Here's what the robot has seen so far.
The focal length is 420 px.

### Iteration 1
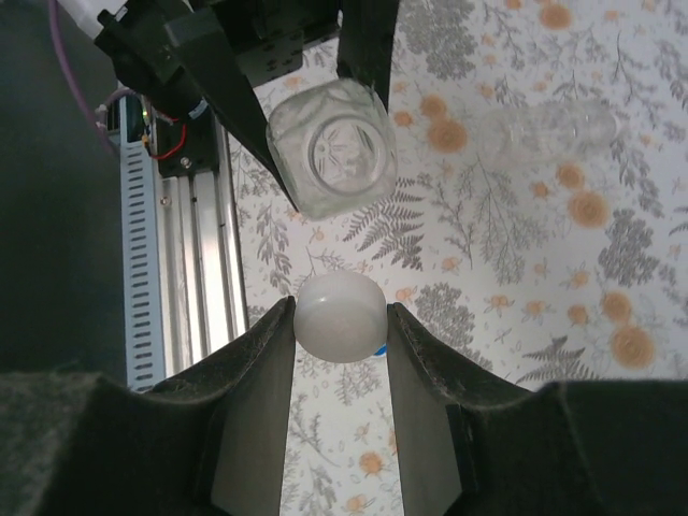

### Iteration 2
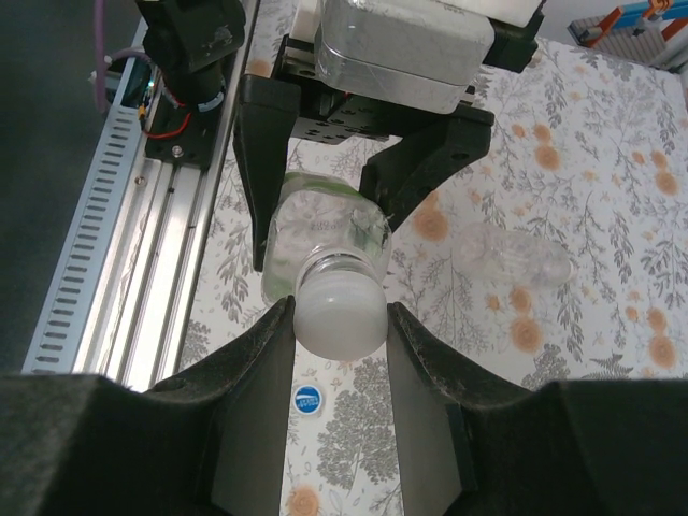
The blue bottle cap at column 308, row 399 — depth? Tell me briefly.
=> 16.1 inches.
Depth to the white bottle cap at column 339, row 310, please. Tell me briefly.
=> It's 5.5 inches away.
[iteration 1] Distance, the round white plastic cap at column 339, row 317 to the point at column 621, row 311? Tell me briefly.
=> Somewhere around 15.7 inches.
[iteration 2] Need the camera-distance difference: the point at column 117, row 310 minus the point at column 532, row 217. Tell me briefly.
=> That's about -5.8 inches.
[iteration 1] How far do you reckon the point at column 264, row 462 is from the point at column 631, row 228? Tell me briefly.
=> It comes to 19.0 inches.
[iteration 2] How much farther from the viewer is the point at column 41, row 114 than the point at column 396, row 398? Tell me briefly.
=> My estimate is 13.4 inches.
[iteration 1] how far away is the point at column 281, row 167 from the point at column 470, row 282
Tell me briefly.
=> About 11.8 inches apart.
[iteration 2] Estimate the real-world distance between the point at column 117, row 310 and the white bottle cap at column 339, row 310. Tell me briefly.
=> Looks like 13.9 inches.
